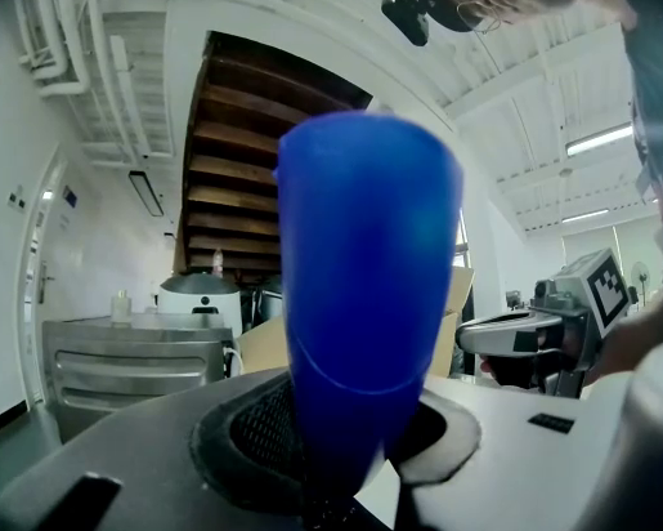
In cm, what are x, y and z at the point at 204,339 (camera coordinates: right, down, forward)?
(-30.8, 17.8, 40.3)

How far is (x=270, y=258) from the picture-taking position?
96.56 inches

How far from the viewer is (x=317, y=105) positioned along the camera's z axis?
1298 mm

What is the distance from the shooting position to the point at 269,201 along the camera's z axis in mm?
1843

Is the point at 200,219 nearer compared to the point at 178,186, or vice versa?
the point at 200,219

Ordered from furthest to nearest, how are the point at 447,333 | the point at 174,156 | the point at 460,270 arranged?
the point at 174,156
the point at 460,270
the point at 447,333

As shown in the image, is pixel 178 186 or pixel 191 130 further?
pixel 178 186

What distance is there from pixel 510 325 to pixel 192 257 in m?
2.56

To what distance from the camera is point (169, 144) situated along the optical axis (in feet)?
4.72

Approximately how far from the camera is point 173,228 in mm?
3461

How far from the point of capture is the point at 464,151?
1489 mm

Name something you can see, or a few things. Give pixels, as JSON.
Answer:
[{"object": "bottle", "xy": [363, 288]}]

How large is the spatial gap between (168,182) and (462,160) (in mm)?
3815

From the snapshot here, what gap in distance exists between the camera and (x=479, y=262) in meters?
1.44

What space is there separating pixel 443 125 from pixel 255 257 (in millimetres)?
2478

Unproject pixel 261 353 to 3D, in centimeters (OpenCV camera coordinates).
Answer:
(-21.4, 27.1, 54.7)

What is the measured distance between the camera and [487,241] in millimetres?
1393

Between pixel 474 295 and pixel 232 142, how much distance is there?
235.7 centimetres
